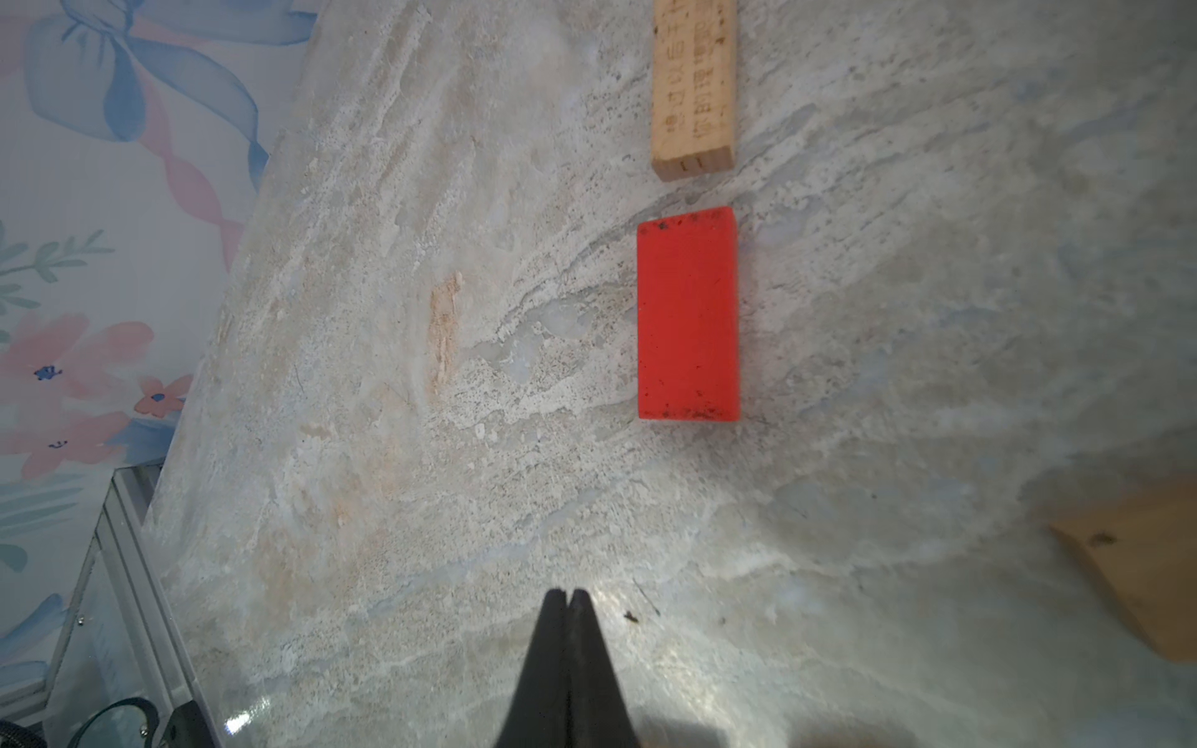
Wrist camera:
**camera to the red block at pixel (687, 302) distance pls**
0.129m

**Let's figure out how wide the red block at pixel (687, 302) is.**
0.030m

